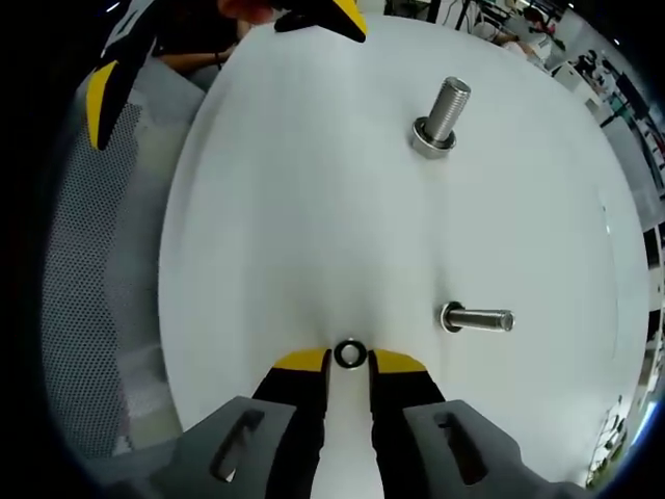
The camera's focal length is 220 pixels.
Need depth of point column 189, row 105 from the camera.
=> ~17 cm
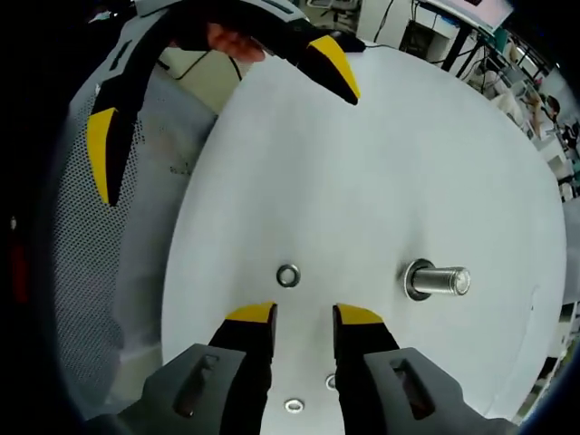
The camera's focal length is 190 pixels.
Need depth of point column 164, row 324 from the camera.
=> ~14 cm
